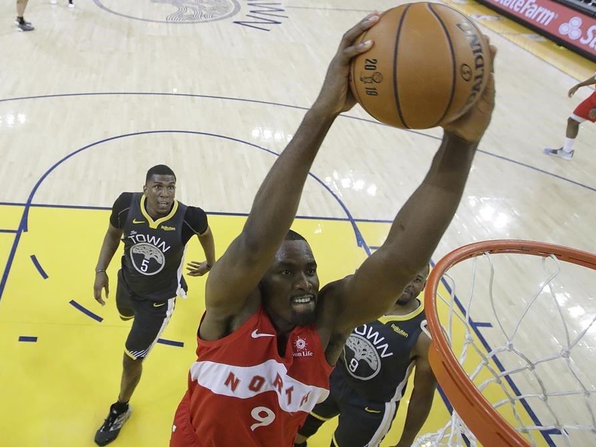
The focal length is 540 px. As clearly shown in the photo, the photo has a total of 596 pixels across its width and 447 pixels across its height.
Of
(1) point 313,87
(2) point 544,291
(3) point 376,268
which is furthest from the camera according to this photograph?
(1) point 313,87

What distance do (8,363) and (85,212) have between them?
74.8 inches

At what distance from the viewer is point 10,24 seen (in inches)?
403

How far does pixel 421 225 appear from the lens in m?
1.56

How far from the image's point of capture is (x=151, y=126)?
7.26m

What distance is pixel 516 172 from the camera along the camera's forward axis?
7.35 meters

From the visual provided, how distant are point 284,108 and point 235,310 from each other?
6.78m

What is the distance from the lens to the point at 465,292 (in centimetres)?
513

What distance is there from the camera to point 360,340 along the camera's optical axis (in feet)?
9.62

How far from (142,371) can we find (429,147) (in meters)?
5.32

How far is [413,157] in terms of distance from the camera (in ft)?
24.3

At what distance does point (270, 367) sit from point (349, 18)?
12.4 m

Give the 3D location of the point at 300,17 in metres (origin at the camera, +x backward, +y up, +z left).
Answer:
(-12.54, 4.74, -0.07)

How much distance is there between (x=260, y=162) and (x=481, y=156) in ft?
10.6

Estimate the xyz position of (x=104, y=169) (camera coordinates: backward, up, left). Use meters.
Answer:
(-6.24, 0.61, 2.19)

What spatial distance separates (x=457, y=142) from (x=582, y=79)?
11.0 m

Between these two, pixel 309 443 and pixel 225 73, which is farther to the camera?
pixel 225 73

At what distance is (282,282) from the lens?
1840mm

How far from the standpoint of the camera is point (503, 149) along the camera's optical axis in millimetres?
7913

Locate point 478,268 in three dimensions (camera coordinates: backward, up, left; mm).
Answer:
(-5505, -457, -1848)

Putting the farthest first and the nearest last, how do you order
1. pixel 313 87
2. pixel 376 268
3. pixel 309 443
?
1. pixel 313 87
2. pixel 309 443
3. pixel 376 268

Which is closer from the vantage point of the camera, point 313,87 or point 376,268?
point 376,268

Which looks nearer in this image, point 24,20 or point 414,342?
point 414,342
